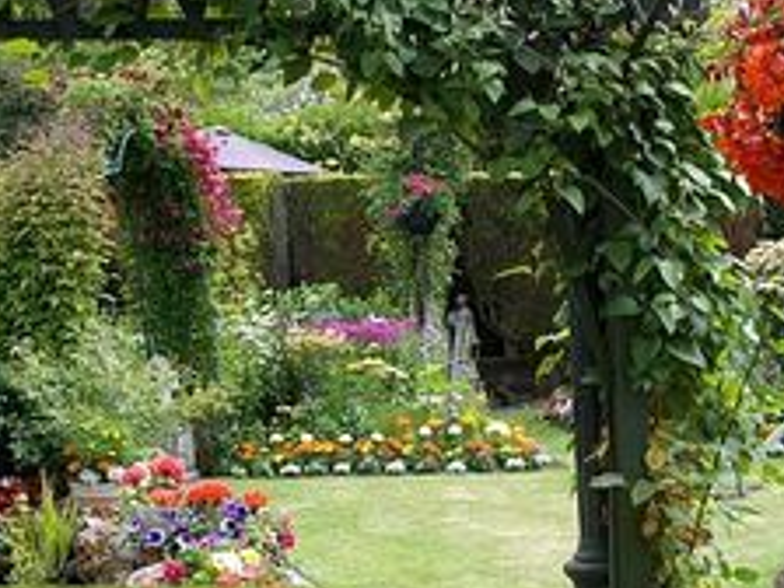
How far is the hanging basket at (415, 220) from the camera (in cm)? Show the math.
Endpoints: (395, 216), (442, 216)
True size ≈ 34.1 cm
Size in pixels = 442 - 395 = 47 px
Focal length ≈ 2010 px
Distance = focal length · true size / size in pixels = 2010 · 34.1 / 47 = 1458.3 cm
